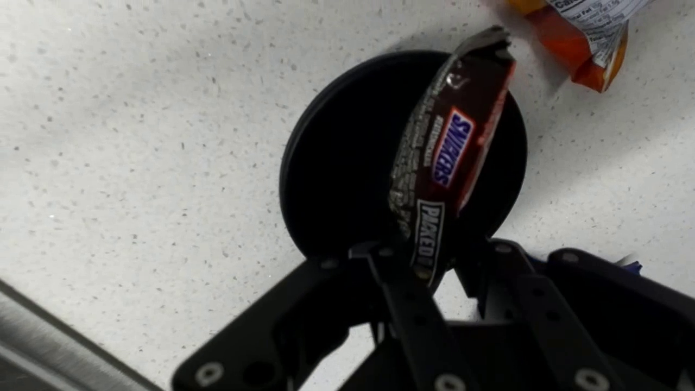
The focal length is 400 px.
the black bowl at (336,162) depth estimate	19.6 cm
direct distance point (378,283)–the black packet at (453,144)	4.9 cm
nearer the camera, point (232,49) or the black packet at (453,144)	The black packet at (453,144)
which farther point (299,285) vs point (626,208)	Point (626,208)
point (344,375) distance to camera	32.6 cm
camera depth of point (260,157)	21.9 cm
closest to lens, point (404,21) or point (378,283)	Point (378,283)
